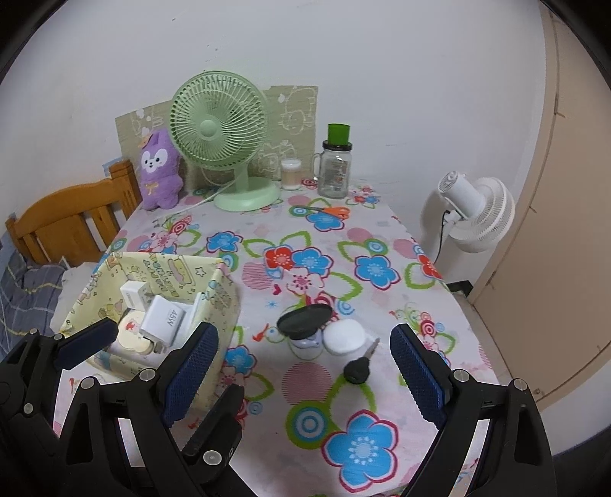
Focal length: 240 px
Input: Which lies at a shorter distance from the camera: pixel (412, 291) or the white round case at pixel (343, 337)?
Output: the white round case at pixel (343, 337)
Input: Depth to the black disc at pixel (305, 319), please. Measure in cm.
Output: 28.7 centimetres
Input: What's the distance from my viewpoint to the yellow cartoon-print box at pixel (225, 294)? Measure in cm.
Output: 26.1 centimetres
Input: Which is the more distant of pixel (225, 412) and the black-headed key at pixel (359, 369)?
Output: the black-headed key at pixel (359, 369)
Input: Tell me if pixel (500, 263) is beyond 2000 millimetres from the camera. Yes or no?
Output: no
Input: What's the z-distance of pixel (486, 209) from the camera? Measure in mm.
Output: 560 millimetres
